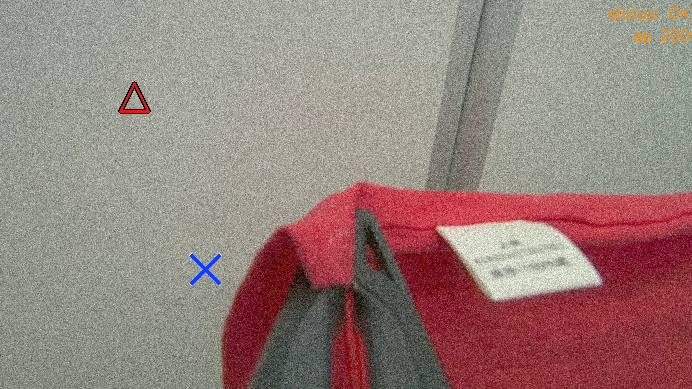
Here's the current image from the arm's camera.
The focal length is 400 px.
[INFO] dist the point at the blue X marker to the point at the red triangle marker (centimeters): 19
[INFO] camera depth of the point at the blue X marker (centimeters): 42
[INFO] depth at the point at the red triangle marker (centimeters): 33
